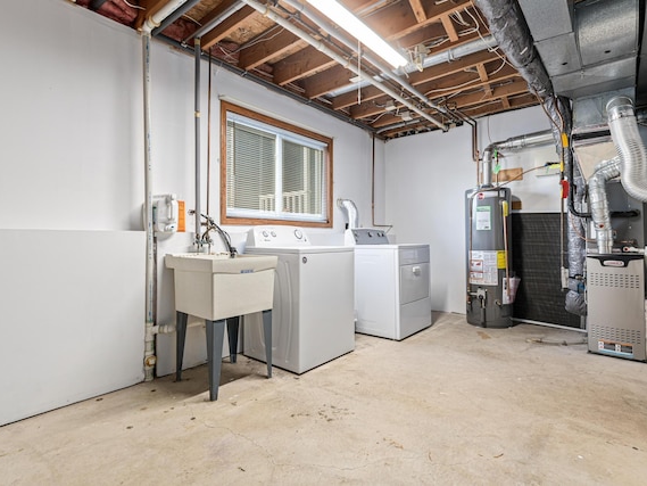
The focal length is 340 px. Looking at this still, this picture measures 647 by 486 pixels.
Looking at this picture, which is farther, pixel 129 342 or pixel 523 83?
pixel 523 83

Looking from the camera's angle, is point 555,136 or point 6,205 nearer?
point 6,205

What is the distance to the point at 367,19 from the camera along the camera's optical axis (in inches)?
101

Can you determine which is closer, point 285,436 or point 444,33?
point 285,436

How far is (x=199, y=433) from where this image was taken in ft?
5.70

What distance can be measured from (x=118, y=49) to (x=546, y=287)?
4.49 meters

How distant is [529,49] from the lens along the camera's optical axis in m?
2.21

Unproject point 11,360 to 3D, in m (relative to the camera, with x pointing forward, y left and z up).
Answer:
(1.88, 1.67, -0.63)

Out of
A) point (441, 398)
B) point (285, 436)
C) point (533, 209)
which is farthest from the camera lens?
point (533, 209)

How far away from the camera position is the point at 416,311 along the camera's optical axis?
11.6 ft

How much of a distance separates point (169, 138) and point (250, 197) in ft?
2.87

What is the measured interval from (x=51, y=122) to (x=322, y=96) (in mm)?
2536

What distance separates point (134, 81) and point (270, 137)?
4.28 feet

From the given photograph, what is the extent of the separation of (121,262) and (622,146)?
3.62 metres

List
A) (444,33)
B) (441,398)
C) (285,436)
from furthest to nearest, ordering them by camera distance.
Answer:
1. (444,33)
2. (441,398)
3. (285,436)

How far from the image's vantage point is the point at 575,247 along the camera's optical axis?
3103mm

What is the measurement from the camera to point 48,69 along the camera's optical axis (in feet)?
6.88

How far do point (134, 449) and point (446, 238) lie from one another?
13.0 ft

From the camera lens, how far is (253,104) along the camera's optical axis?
126 inches

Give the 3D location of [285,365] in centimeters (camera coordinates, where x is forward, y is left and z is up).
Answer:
(256, 28, -91)

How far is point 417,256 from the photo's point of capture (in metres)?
3.55

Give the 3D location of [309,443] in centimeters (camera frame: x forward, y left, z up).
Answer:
(163, 6, -95)

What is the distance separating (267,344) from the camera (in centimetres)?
241
